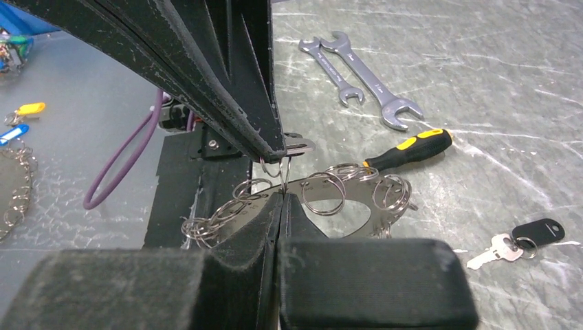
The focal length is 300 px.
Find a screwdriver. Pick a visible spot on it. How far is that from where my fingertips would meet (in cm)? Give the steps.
Where the fingertips would meet: at (285, 201), depth: about 14.9 cm
Screwdriver: at (423, 146), depth: about 32.3 cm
Forward = object depth - fingertip depth = 32.3 - 14.9 = 17.4 cm
Right of the fingertips: about 14.4 cm
Down from the fingertips: about -3.8 cm
Distance = sqrt(forward^2 + right^2 + down^2) = sqrt(17.4^2 + 14.4^2 + (-3.8)^2) = 22.9 cm
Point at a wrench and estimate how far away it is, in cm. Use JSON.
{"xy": [395, 104], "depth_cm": 38.3}
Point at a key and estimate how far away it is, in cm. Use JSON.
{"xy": [500, 251], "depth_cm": 27.8}
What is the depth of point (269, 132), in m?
0.122
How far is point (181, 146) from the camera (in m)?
0.404
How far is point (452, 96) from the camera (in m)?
0.388
